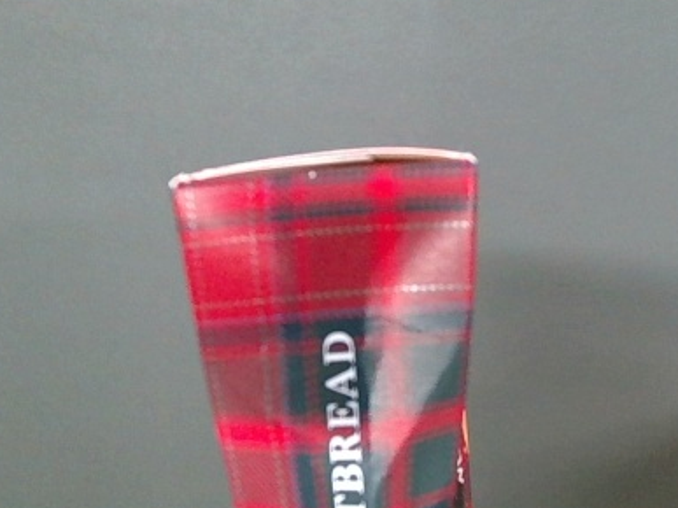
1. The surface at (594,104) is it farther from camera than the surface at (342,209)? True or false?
True
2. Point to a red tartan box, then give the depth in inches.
(335,407), 3.7 inches
